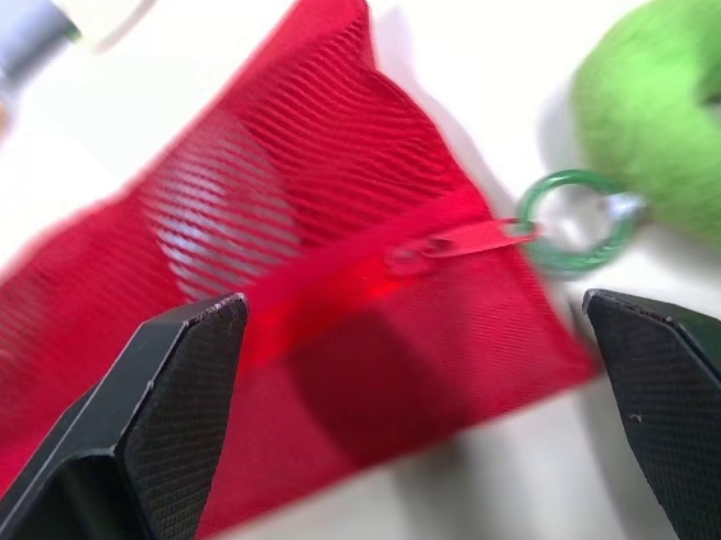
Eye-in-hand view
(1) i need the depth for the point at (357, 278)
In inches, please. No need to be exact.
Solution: 4
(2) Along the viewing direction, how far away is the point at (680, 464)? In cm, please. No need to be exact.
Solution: 7
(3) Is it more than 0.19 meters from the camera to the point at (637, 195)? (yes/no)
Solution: No
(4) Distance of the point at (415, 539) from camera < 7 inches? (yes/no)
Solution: Yes
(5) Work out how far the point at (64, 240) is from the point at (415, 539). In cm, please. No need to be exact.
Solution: 14
